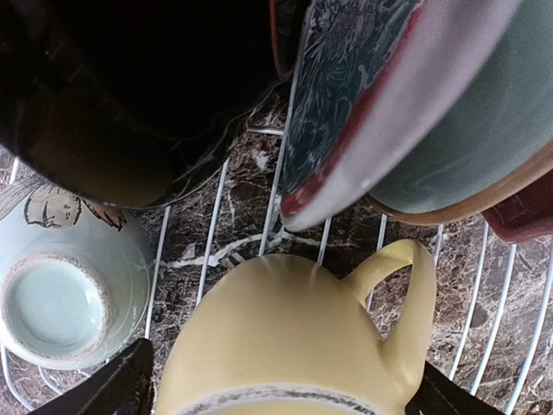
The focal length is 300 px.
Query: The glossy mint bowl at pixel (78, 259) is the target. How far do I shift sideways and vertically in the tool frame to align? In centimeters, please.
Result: It's 7.9 centimeters to the left and 2.3 centimeters up.
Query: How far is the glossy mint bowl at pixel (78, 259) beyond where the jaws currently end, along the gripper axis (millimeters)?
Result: Roughly 22 millimeters ahead of the tips.
